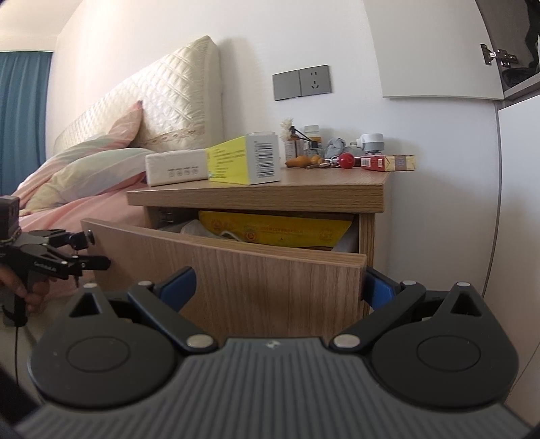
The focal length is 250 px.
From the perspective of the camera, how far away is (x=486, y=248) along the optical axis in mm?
501

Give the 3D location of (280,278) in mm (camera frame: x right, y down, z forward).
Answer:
(3, 36, 125)

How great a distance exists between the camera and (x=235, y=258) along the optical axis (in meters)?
0.134

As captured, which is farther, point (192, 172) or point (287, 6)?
point (287, 6)

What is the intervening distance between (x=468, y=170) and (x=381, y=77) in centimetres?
32.6

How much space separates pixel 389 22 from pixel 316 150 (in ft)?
1.381

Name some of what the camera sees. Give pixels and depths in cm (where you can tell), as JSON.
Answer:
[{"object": "bedside cabinet", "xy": [256, 194], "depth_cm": 25.1}, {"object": "flat yellow packet", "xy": [276, 229]}, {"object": "red-and-yellow small carton", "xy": [388, 162], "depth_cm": 30.3}, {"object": "red ball", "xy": [347, 160], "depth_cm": 42.8}]

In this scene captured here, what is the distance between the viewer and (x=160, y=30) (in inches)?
32.69

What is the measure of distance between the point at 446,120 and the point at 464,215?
251 millimetres

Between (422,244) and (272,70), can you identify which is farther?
(272,70)

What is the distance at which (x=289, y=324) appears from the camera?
0.413 ft

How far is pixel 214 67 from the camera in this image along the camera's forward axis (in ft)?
2.334

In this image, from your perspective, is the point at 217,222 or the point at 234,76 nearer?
the point at 217,222

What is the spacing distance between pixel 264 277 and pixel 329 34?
71.1 cm

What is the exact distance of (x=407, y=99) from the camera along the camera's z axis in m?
0.530

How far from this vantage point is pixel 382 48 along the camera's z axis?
0.505m

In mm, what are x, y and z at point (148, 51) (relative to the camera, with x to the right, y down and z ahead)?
(-581, -729, 883)

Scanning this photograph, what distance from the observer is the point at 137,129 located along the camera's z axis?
2.484 feet
